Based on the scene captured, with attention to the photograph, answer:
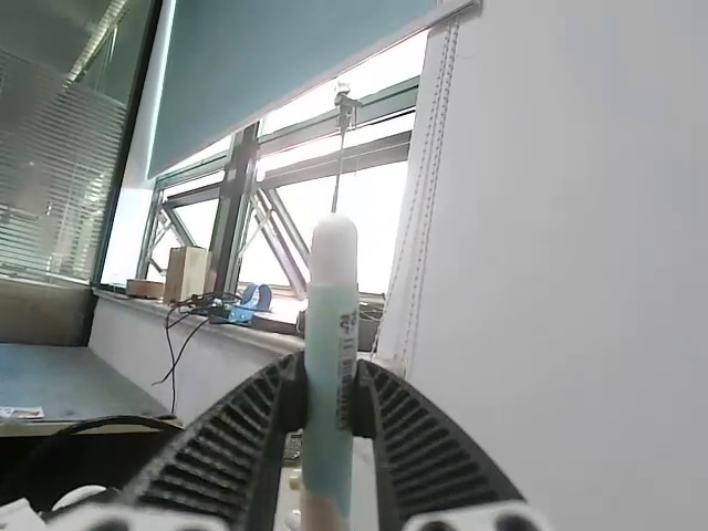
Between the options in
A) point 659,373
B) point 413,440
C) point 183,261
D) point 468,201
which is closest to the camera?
point 413,440

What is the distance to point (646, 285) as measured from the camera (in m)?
0.54

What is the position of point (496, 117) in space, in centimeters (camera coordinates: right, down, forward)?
(19.4, -21.7, 73.1)

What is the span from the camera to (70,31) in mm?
2180

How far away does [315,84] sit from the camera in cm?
108.6

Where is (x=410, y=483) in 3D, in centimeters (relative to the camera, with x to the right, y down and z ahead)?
(0.8, 3.7, 8.5)

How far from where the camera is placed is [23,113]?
2.08 metres

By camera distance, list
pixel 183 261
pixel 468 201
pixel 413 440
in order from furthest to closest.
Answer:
1. pixel 183 261
2. pixel 468 201
3. pixel 413 440

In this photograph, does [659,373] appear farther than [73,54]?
No

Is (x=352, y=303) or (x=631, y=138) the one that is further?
(x=631, y=138)

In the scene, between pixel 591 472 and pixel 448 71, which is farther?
pixel 448 71

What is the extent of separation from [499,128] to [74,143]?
211.5 cm

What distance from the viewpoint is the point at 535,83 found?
68.8 centimetres

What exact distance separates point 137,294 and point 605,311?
166.0 cm

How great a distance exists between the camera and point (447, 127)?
0.80 m

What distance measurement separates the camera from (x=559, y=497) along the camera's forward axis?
1.890 feet

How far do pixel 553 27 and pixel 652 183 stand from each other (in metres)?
0.27

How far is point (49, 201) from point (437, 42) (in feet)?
6.46

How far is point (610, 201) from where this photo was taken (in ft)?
1.92

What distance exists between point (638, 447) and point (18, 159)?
2397 mm

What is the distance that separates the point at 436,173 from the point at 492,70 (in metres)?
0.17

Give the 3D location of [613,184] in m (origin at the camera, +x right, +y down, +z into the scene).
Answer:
(0.292, -0.096, 0.586)

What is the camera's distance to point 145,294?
1.78 m
